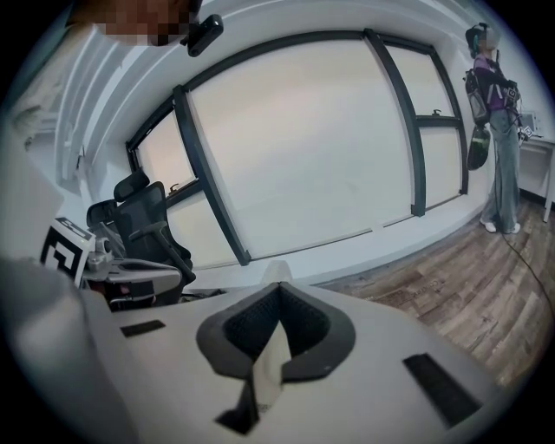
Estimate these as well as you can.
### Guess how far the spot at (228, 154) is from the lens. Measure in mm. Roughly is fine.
916 millimeters

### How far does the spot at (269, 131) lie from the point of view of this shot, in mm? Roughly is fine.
831 millimeters

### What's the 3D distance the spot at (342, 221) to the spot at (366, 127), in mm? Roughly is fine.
746 millimeters

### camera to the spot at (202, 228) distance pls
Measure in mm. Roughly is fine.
1160 millimeters

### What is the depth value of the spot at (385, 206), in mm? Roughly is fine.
911 millimeters

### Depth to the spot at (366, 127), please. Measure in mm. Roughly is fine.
735 millimeters

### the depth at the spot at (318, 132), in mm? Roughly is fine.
796 millimeters

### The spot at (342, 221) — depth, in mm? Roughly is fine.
998 millimeters

